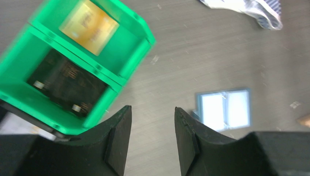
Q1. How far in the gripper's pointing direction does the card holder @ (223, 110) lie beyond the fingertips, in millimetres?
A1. About 138 millimetres

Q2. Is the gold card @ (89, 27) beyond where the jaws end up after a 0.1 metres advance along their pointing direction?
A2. Yes

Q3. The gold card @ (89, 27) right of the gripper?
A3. No

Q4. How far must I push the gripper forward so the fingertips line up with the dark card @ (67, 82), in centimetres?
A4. About 13.4 centimetres

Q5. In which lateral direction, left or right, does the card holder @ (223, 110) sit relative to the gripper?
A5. Right

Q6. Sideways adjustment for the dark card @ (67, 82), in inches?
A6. Left: 6.9 inches

